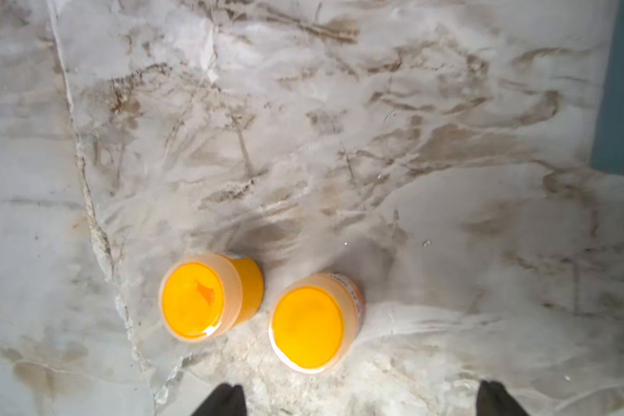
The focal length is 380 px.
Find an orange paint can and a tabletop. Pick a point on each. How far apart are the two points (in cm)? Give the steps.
Orange paint can: pixel (308, 324), depth ≈ 14.5 cm
Tabletop: pixel (5, 115), depth ≈ 23.0 cm
Gap across the image ≈ 21.7 cm
Depth gap = 23.0 − 14.5 = 8.5 cm
Straight-line distance = √(gap across the image² + depth gap²) = √(21.7² + 8.5²) = 23.3 cm
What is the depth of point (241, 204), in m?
0.19
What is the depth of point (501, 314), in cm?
16.4
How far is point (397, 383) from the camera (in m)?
0.17
